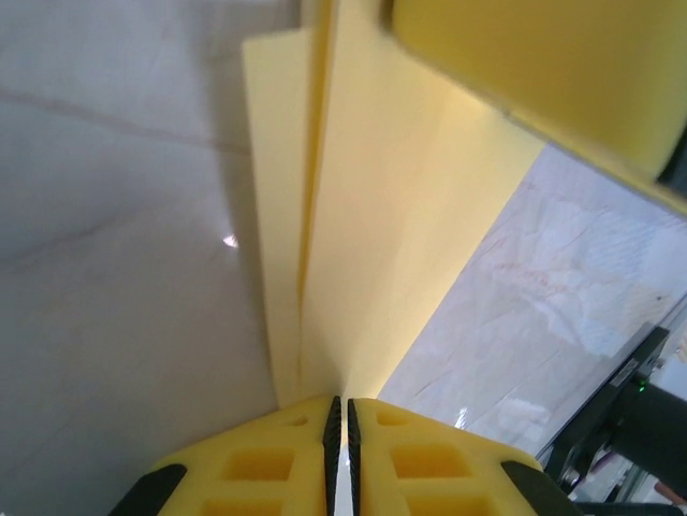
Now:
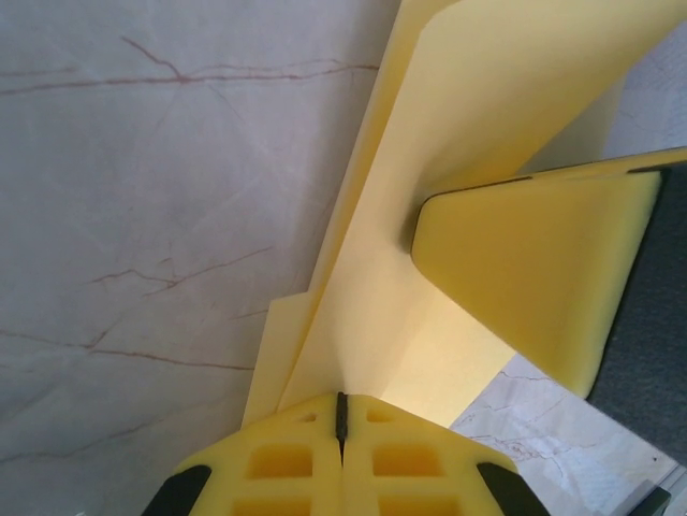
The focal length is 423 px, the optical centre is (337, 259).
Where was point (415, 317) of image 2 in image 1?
[441, 93]
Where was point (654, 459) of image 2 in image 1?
[658, 298]
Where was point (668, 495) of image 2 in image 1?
[667, 332]
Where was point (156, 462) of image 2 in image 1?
[134, 282]
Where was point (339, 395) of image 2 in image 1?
on the gripper
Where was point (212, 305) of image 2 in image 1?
[163, 34]
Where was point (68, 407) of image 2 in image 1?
out of view
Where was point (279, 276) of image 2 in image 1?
out of view
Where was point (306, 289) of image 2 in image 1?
[298, 28]
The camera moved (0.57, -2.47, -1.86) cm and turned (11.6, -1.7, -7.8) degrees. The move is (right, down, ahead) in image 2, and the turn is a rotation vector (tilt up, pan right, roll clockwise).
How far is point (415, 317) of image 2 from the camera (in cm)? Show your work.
In image 1: (441, 93)
Lens distortion: small
Without the rotation = (441, 93) rotated by (-11.6, 1.7, 7.8) degrees = (464, 200)
Parallax in y = 200 − 317 = -117 px
Pixels from centre = 200 − 259 = -59 px
Depth = (focal length × move down − pixels from centre × move ahead) ÷ parallax = (423 × (-2.47) − (-59) × (-1.86)) ÷ (-117) = (-1044.81 − 109.74) ÷ (-117) = -1154.55 ÷ (-117) = 9.9 cm
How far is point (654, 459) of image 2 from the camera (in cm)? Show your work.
In image 1: (658, 298)
Lens distortion: small
Without the rotation = (658, 298) rotated by (-11.6, 1.7, 7.8) degrees = (681, 438)
Parallax in x = 681 − 654 = 27 px
Pixels from centre = 681 − 337 = 344 px
Depth = (focal length × move right − pixels from centre × move ahead) ÷ parallax = (423 × 0.57 − 344 × (-1.86)) ÷ 27 = (241.11 − (-639.84)) ÷ 27 = 880.95 ÷ 27 = 32.6 cm
